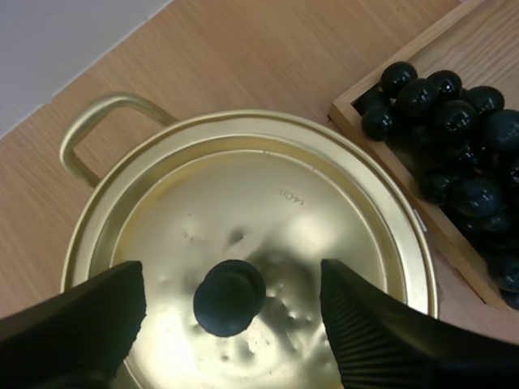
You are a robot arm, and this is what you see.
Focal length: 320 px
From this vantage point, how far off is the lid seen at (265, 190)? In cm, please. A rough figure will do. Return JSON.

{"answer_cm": 15}

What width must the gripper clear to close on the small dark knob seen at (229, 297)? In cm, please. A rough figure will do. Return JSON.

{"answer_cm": 2}

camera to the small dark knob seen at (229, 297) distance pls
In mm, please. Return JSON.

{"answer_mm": 116}

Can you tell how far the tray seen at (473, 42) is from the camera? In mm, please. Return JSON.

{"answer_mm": 207}

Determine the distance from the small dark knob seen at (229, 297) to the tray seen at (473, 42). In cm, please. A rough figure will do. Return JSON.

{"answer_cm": 22}

